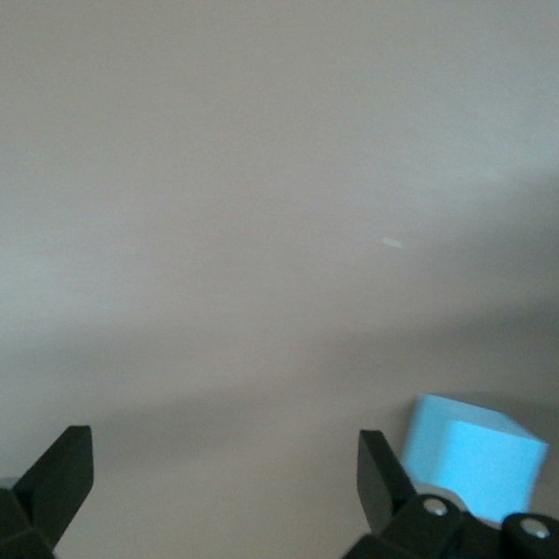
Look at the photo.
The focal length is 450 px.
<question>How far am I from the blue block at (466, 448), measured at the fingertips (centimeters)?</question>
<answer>19.5</answer>
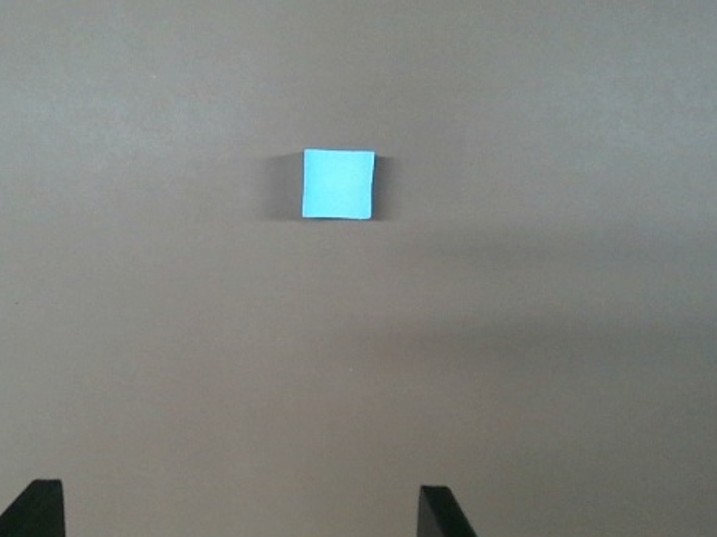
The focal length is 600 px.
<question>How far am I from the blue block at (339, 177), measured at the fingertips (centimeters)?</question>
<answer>40.2</answer>
